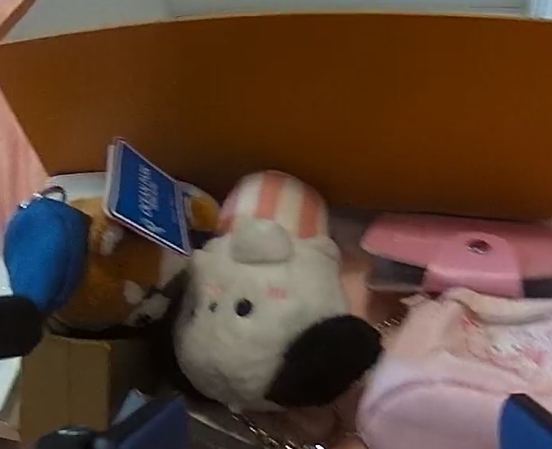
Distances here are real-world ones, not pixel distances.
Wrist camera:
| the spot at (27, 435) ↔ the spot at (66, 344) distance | 4.4 cm |
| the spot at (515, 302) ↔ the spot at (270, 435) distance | 11.7 cm |
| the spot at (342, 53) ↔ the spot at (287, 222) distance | 7.7 cm |
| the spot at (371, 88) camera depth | 24.1 cm |
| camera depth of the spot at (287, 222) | 25.9 cm |
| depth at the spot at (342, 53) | 23.1 cm |
